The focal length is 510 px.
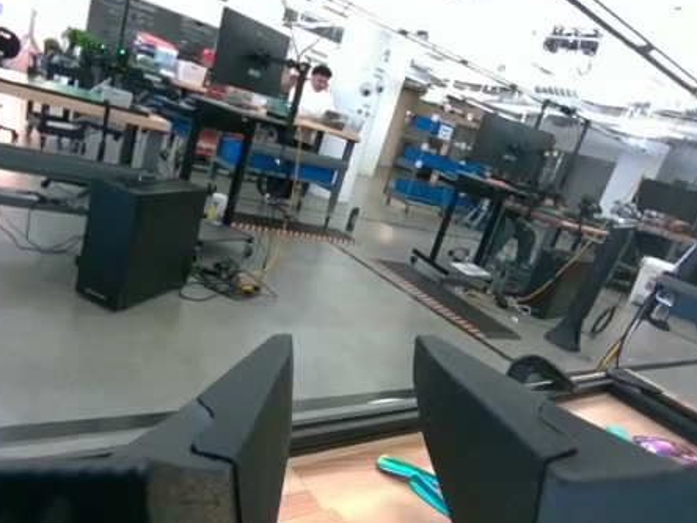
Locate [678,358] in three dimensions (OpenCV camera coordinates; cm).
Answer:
(239.9, 71.1, 386.4)

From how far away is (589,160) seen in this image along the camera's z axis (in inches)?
198.95

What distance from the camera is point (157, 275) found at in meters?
2.445

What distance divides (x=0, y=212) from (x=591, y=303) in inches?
153.33

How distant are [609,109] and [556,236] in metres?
1.917

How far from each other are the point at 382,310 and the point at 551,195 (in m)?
2.215

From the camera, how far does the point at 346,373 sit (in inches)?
95.18

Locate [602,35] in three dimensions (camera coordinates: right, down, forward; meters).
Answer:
(2.439, -2.185, 5.105)

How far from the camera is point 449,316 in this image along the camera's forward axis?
360.2cm

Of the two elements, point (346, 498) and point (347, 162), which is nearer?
point (346, 498)

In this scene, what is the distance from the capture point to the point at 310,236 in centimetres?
448.4

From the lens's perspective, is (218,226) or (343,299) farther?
(218,226)

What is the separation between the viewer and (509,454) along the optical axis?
67mm

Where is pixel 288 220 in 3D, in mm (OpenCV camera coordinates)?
(-543, -360, 4491)

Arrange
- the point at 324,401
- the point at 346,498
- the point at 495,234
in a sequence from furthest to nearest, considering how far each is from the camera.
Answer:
the point at 495,234
the point at 324,401
the point at 346,498

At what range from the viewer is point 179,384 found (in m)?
1.910

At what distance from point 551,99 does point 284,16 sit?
2.823 m

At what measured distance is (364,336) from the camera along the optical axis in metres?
2.859

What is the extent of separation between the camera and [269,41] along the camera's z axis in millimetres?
3154

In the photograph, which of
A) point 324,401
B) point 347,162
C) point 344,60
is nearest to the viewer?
point 324,401

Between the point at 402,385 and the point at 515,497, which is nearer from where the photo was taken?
the point at 515,497

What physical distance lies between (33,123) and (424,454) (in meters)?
4.264

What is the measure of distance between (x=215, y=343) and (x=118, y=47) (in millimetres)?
1721
